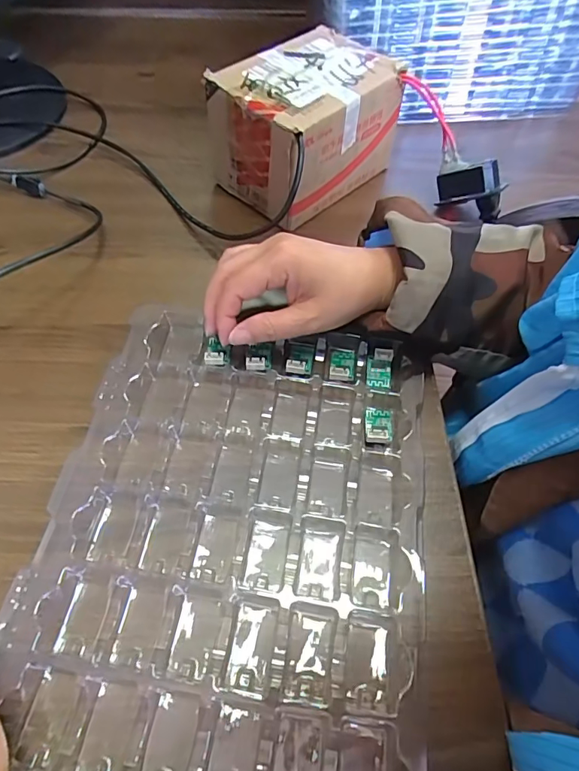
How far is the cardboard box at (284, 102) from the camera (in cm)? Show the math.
Endpoints: (303, 33), (302, 225)
True span: about 17.2 cm
Apparent span = sqrt((303 - 302)^2 + (225 - 33)^2) = 192 px
Focal length: about 480 px
Depth = focal length * true span / apparent span = 480 * 17.2 / 192 = 43.0 cm
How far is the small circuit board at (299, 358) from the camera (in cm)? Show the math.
Endpoints: (297, 342), (297, 375)
True span: about 2.4 cm
Apparent span = 375 - 342 = 33 px
Depth = focal length * true span / apparent span = 480 * 2.4 / 33 = 34.9 cm
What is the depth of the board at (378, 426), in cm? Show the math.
Endpoints: (379, 408), (379, 444)
True span: about 2.4 cm
Apparent span = 444 - 408 = 36 px
Depth = focal length * true span / apparent span = 480 * 2.4 / 36 = 32.0 cm
